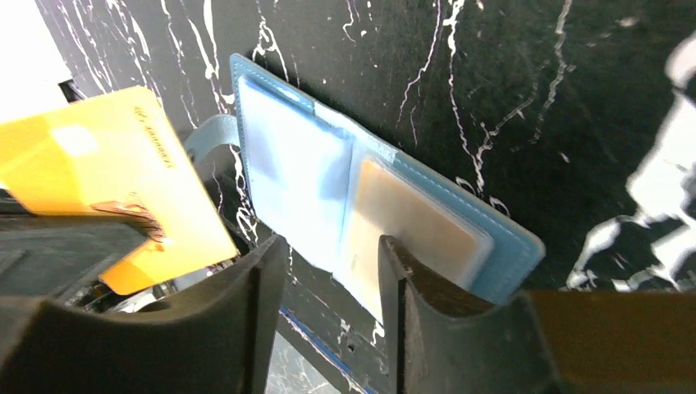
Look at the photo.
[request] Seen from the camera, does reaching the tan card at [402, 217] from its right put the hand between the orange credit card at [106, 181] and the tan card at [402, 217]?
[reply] no
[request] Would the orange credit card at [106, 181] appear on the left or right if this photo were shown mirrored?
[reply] right
